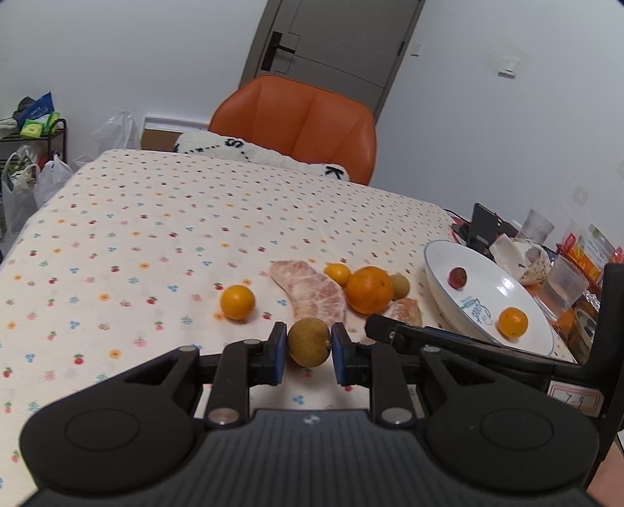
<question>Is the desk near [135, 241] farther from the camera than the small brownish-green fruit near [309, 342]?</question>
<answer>Yep.</answer>
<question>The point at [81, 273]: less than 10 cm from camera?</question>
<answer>Nope.</answer>
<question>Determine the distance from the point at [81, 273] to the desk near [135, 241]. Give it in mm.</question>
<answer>64</answer>
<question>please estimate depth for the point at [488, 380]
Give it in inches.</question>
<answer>2.7</answer>
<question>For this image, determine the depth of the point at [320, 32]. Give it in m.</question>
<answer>1.311</answer>
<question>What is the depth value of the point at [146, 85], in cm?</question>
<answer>121.8</answer>
